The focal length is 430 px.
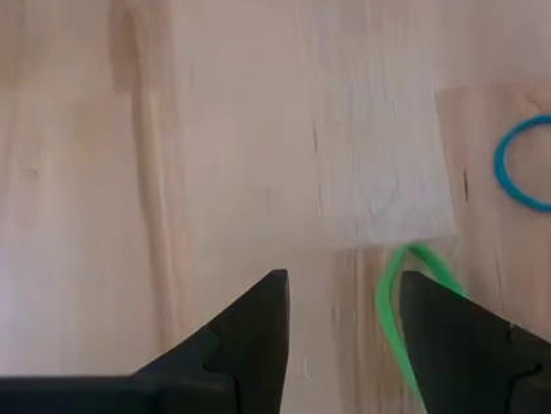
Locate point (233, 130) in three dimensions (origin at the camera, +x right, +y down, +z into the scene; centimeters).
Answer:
(-1.4, -2.6, 14.6)

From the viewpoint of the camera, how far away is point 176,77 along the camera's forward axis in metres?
0.152

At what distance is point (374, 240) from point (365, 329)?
2.8cm

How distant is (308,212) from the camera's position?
0.454 feet

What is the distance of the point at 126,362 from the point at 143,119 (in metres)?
0.081

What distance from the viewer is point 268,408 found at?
7.9 centimetres

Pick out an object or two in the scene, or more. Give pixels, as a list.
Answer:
- green band (389, 308)

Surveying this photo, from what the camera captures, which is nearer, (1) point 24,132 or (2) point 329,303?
(2) point 329,303

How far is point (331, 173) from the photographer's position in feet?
0.456

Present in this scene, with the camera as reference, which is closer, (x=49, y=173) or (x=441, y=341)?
(x=441, y=341)

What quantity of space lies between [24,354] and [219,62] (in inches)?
4.65

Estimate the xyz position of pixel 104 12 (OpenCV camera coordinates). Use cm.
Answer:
(-6.2, -7.1, 15.9)

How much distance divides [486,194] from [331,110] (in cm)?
5.7

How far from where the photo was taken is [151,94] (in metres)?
0.152

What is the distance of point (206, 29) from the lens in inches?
6.02

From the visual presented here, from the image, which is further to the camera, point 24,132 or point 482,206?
point 24,132

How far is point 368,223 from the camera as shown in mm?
135

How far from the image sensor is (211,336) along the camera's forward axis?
7.1cm
